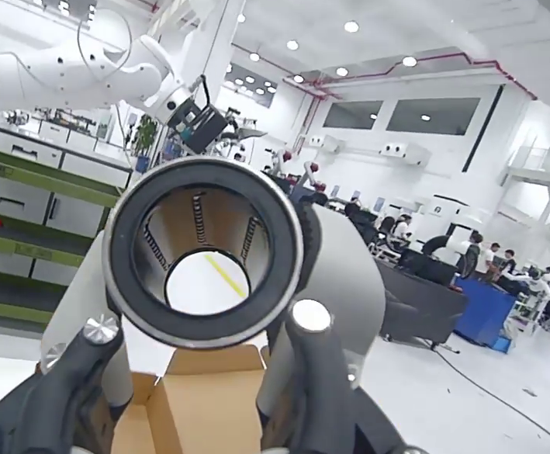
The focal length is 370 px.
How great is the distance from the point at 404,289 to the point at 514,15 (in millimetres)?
2845

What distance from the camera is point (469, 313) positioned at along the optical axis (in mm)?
4461

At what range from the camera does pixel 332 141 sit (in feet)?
21.77

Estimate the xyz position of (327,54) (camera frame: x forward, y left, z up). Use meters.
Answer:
(6.508, -0.843, 2.888)

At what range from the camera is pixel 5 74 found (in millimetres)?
461

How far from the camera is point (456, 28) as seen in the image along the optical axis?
182.20 inches

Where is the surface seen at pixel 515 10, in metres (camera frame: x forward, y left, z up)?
(3.857, -2.250, 2.034)

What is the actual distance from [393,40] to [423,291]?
3742 millimetres

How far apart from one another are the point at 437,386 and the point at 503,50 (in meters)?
3.71

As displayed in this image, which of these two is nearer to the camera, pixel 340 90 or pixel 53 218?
pixel 53 218

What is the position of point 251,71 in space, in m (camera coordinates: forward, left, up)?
(6.270, 0.415, 2.601)

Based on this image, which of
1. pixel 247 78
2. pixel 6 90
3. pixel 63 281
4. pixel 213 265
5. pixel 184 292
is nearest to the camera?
pixel 6 90

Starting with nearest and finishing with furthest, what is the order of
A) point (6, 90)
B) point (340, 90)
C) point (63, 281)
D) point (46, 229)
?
point (6, 90), point (46, 229), point (63, 281), point (340, 90)

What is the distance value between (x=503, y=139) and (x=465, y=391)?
12.634 feet

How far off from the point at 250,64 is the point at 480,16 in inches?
131.12

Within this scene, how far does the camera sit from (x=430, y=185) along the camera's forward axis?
603.5 cm

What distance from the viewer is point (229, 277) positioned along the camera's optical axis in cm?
352.6

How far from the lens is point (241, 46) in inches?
244.35

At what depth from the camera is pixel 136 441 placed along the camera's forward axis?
54.6 cm

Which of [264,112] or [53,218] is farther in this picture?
[264,112]

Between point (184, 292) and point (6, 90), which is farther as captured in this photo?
point (184, 292)

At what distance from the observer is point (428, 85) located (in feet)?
21.46

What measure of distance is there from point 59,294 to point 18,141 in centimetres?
78.3
